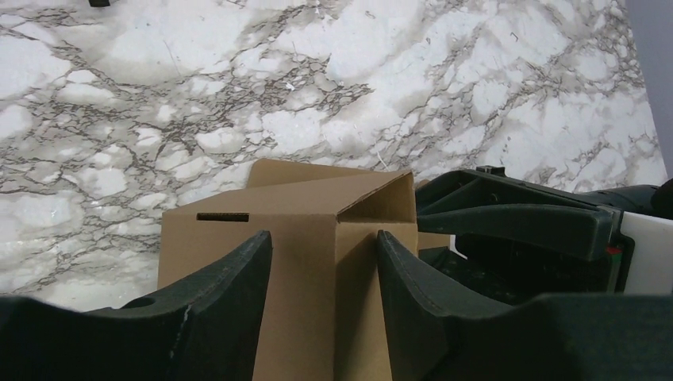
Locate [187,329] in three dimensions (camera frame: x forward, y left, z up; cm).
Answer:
(6.6, 2.9, -2.6)

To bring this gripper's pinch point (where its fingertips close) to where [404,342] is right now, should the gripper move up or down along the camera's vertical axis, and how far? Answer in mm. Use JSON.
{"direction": "down", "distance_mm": 20}

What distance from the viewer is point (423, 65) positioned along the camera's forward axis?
395 millimetres

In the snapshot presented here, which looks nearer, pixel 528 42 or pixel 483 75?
pixel 483 75

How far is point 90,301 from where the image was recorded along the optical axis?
252 mm

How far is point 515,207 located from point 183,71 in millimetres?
272

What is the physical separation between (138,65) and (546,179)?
49.9 cm

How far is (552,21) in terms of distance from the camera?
50.0 cm

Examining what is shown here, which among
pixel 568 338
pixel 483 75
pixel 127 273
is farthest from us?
pixel 483 75

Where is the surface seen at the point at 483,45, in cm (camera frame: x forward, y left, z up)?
(43.8, -18.5, 19.1)

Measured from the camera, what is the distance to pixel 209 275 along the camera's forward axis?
0.09 metres

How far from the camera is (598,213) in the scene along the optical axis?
0.487 ft

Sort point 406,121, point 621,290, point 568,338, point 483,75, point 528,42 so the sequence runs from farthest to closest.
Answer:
point 528,42
point 483,75
point 406,121
point 621,290
point 568,338

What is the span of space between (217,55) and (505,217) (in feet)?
0.87

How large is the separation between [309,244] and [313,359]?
0.04 metres

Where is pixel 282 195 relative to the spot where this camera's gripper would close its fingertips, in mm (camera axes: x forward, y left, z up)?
(55, 26, 18)

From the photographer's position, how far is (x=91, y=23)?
262mm

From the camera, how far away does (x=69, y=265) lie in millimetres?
248

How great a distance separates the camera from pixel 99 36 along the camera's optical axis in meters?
0.26

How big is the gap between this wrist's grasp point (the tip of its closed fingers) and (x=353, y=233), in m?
0.01

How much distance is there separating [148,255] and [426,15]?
0.38m

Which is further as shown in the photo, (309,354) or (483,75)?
(483,75)

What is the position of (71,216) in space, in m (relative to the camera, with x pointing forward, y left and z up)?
(0.250, 0.198, -0.016)

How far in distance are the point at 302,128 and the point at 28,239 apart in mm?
225

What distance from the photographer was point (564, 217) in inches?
6.04

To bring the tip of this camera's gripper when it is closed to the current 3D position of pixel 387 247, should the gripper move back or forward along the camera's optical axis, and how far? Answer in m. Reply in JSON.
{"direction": "back", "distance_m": 0.028}

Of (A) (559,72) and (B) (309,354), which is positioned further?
(A) (559,72)
